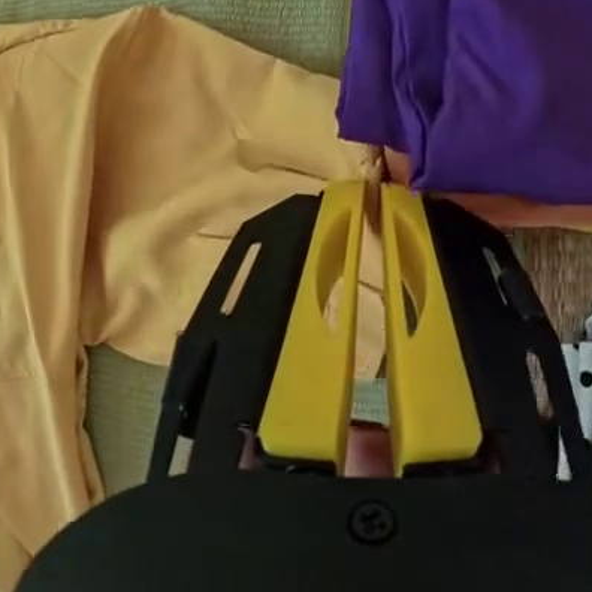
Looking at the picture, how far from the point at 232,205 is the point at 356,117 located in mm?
142

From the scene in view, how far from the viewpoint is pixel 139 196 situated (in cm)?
27.6

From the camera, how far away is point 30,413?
1.018 feet

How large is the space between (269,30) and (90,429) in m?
0.333

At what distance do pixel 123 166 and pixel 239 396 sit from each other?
0.253 meters

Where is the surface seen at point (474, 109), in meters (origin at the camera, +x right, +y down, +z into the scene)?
(0.052, -0.054, 0.106)

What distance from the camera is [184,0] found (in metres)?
0.260

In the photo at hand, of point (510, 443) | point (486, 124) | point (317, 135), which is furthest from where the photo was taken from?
point (317, 135)

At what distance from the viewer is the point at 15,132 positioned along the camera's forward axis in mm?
291

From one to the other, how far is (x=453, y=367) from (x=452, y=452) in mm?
16

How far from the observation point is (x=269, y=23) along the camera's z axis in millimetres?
255

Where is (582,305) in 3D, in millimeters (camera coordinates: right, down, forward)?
(193, 15, 245)

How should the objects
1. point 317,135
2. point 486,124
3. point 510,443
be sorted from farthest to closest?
point 317,135, point 486,124, point 510,443

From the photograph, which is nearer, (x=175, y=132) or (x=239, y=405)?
(x=239, y=405)

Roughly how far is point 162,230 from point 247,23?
0.158 metres

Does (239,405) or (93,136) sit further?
(93,136)

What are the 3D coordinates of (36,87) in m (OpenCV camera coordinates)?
(-0.218, -0.151, 0.280)

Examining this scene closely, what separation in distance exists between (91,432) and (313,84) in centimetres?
31.2

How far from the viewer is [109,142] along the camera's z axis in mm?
272

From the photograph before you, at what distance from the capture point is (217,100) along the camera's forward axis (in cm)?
25.8

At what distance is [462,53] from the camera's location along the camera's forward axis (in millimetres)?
106

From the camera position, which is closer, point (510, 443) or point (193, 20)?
point (510, 443)

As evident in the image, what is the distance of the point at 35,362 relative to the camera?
0.302m
